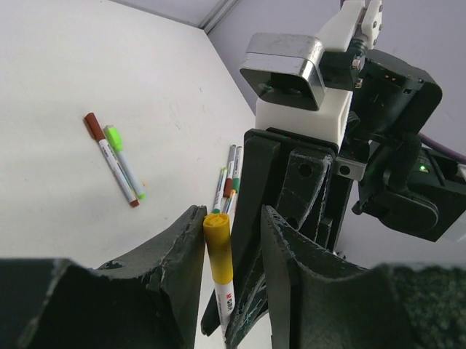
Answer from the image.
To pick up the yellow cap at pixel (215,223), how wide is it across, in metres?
0.010
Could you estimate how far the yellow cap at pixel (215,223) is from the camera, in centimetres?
12.5
